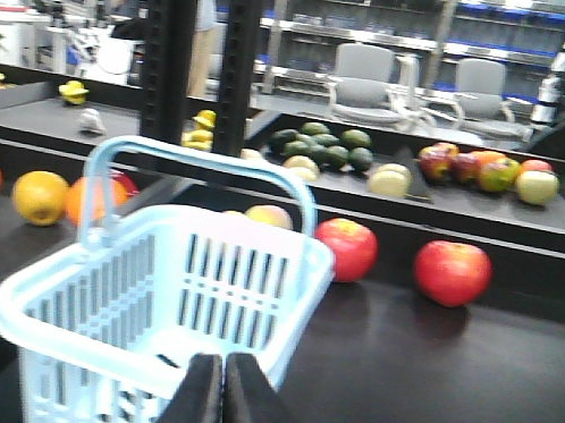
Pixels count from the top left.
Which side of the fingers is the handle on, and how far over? Left: 9.4 cm
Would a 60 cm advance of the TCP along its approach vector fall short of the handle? No
